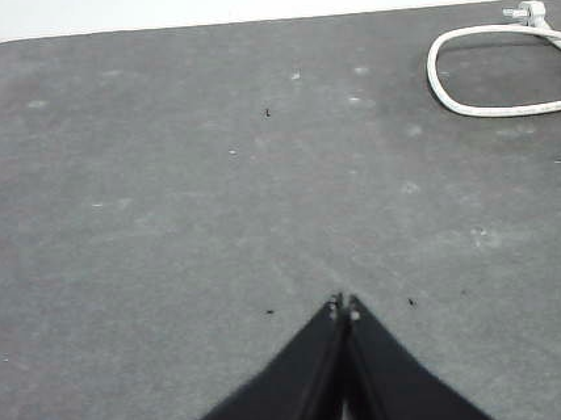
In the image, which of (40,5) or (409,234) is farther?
(40,5)

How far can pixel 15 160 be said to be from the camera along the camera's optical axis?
0.48m

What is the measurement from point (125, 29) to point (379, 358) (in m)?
0.72

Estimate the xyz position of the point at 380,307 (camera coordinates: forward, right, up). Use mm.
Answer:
(302, 51, -50)

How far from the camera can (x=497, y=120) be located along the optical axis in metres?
0.46

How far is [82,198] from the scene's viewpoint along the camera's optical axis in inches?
16.59

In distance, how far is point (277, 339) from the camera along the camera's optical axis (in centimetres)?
29.3

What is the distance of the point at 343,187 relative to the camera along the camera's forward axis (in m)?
0.40

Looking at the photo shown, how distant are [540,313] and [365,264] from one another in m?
0.10

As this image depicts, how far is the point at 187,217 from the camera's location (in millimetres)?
389

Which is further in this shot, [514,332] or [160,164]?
[160,164]

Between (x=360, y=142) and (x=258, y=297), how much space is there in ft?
0.59

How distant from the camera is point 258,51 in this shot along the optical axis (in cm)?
64.2

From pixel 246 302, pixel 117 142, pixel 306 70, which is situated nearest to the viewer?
pixel 246 302

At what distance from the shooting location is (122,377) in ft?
0.94

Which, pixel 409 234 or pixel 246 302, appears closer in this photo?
pixel 246 302

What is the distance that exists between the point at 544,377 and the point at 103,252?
252 mm

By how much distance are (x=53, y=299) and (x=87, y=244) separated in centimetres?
4.8

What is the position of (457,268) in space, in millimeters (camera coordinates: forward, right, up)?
(319, 97, -32)

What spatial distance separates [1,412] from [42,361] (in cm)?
2.9

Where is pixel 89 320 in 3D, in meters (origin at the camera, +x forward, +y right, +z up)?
(0.319, -0.096, -0.057)

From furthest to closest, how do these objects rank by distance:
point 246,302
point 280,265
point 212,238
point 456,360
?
point 212,238 → point 280,265 → point 246,302 → point 456,360

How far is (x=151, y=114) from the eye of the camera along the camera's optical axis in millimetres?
529
